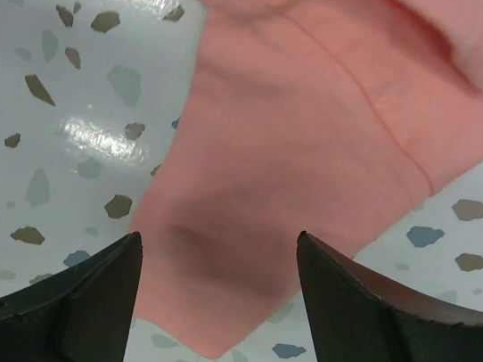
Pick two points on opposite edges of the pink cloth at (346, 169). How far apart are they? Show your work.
Actual span ≈ 15.2 cm
Edges: (160, 169), (468, 169)
Span in pixels = 468 - 160 = 308 px
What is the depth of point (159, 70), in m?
0.166
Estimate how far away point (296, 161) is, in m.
0.169
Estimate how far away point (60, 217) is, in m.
0.193
